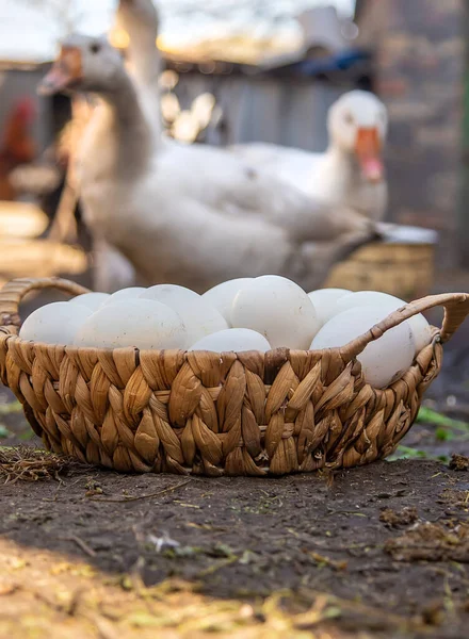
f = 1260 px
From the viewpoint of this photo, the white goose located at (188, 192) is 8.1 feet away.
